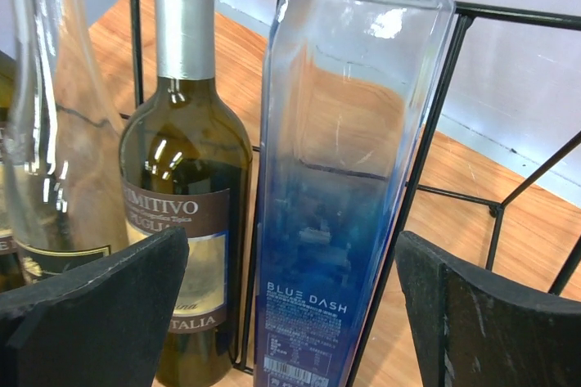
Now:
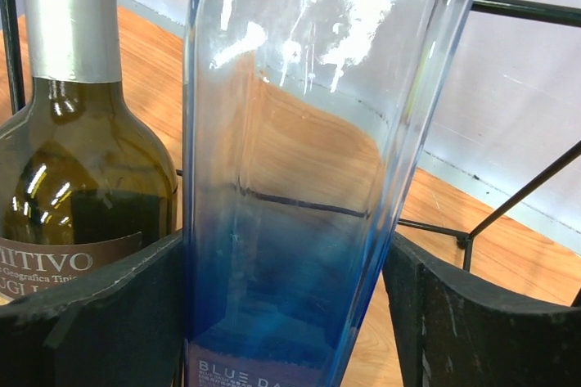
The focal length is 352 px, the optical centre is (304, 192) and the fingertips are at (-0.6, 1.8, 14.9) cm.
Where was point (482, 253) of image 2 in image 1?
[513, 220]
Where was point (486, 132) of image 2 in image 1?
[522, 108]
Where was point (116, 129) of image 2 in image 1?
[211, 112]
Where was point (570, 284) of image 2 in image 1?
out of view
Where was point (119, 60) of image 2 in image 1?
[214, 62]
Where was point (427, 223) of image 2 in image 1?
[461, 193]
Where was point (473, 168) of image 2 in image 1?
[509, 142]
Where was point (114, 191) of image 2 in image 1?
[211, 159]
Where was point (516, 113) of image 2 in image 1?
[549, 89]
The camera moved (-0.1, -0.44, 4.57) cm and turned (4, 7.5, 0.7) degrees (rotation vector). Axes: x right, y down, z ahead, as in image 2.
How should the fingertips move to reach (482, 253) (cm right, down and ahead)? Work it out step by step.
Match in image 1: (513, 220)
Lens distortion: small
With the camera's turn undone = (513, 220) rotated by (-4, -7.5, -0.7) degrees = (457, 240)
Parallax in x = 457 - 482 = -25 px
Pixels from centre = 457 - 304 = 153 px
Depth = (focal length * move right - pixels from centre * move ahead) / parallax = (352 * (-0.1) - 153 * 4.57) / (-25) = (-35.2 - 699.21) / (-25) = -734.41 / (-25) = 29.4 cm
Right of the camera = (x - centre x) * depth / focal length = (482 - 304) * 29.4 / 352 = 14.9 cm
Down from the camera = (y - centre y) * depth / focal length = (253 - 192) * 29.4 / 352 = 5.1 cm
Offset = (right, down, depth) - fingertips = (14.9, 5.1, 29.4) - (-0.6, 1.8, 14.9) = (15.5, 3.3, 14.5) cm
Between the fingers? no
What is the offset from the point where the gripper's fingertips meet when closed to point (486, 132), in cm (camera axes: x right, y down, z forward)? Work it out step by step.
Match in image 1: (522, 108)
Lens distortion: small
With the camera's turn undone = (522, 108) rotated by (-4, -7.5, -0.7) degrees = (460, 136)
Parallax in x = 460 - 486 = -26 px
Pixels from centre = 460 - 304 = 156 px
Depth = (focal length * move right - pixels from centre * move ahead) / parallax = (352 * (-0.1) - 156 * 4.57) / (-26) = (-35.2 - 712.92) / (-26) = -748.12 / (-26) = 28.8 cm
Right of the camera = (x - centre x) * depth / focal length = (486 - 304) * 28.8 / 352 = 14.9 cm
Down from the camera = (y - centre y) * depth / focal length = (132 - 192) * 28.8 / 352 = -4.9 cm
Offset = (right, down, depth) - fingertips = (14.9, -4.9, 28.8) - (-0.6, 1.8, 14.9) = (15.5, -6.7, 13.9) cm
Between the fingers? no
